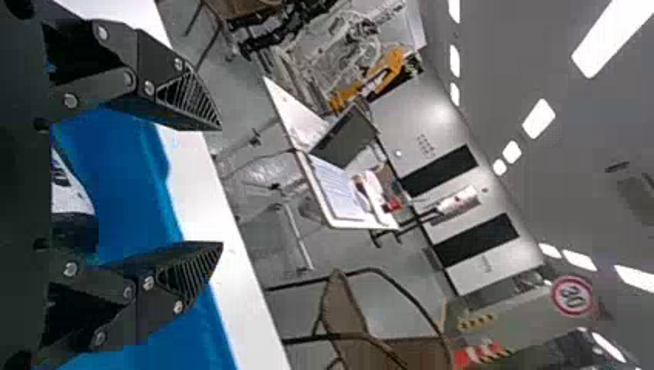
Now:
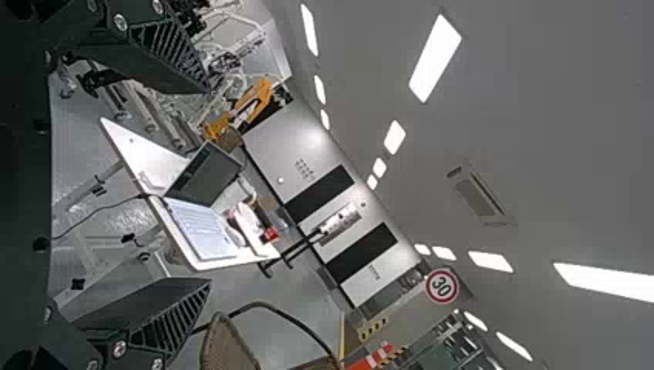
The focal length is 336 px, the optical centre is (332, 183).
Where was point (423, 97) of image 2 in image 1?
[589, 73]
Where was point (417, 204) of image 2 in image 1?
[553, 198]
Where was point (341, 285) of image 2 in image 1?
[447, 270]
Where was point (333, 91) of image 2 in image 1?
[471, 62]
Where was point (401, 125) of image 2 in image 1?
[551, 105]
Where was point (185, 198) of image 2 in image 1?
[325, 157]
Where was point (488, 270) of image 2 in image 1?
[639, 291]
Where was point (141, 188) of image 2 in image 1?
[291, 143]
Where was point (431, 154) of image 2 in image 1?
[585, 143]
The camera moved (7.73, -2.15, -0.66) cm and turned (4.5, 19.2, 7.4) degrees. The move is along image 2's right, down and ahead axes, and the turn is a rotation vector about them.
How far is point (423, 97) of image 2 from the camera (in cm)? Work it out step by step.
In image 1: (589, 73)
Lens distortion: small
Corrected for the turn = (589, 73) rotated by (-4.5, -19.2, -7.4) degrees = (428, 97)
Parallax in x = 428 − 423 = 5 px, too small to triangulate
Estimated depth ≈ 363.7 cm
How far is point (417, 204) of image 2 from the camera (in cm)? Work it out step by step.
In image 1: (553, 198)
Lens distortion: small
Corrected for the turn = (553, 198) rotated by (-4.5, -19.2, -7.4) degrees = (419, 203)
Parallax in x = 419 − 417 = 2 px, too small to triangulate
Estimated depth ≈ 684.5 cm
